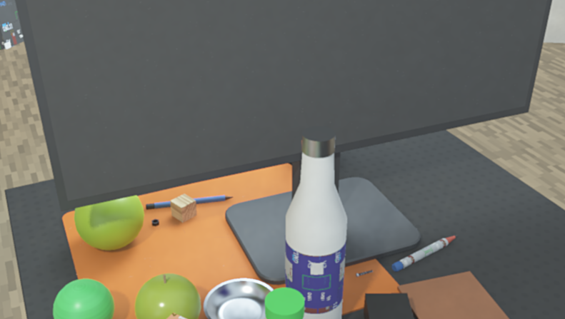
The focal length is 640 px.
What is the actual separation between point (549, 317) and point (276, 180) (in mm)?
411

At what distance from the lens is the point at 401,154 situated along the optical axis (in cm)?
101.4

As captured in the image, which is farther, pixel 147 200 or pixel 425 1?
pixel 147 200

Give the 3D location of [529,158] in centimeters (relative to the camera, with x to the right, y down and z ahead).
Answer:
(97.3, -0.3, 254.3)

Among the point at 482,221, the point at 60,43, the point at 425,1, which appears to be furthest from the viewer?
the point at 482,221

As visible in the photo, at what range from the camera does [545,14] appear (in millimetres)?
812

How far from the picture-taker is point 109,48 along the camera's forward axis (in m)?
0.620

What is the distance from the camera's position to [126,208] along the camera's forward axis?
2.532ft

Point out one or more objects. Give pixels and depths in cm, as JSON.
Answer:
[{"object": "bottle", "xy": [317, 234], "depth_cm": 60.1}, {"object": "ball", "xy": [83, 307], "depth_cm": 64.2}, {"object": "block", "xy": [183, 208], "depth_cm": 84.6}]

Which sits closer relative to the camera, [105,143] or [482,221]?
[105,143]

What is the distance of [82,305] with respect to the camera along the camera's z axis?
0.642 m

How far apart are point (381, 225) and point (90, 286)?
371 millimetres

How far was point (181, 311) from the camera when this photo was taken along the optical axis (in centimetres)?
64.5

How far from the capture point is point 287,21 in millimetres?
679

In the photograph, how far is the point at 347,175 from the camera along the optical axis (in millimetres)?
961

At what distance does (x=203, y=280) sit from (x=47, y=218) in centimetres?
26.1

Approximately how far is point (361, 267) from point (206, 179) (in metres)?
0.215

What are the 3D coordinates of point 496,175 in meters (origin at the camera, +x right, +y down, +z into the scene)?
(0.318, 0.023, 0.960)
